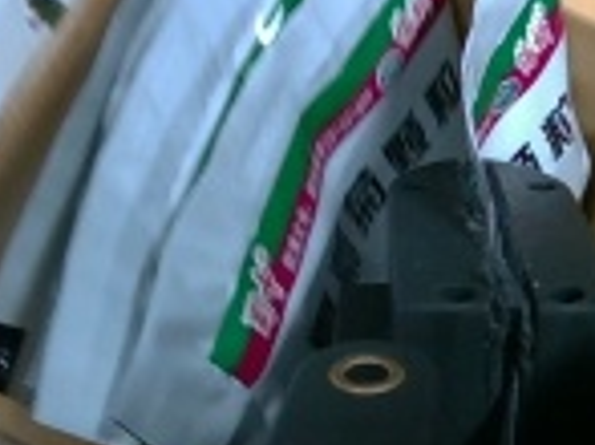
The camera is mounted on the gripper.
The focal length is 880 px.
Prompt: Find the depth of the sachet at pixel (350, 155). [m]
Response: 0.100

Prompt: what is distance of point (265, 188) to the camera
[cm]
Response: 9.2

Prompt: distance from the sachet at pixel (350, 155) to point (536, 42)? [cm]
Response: 2.6

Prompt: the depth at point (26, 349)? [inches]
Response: 3.3

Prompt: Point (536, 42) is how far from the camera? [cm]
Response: 10.2

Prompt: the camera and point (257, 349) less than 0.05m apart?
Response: No

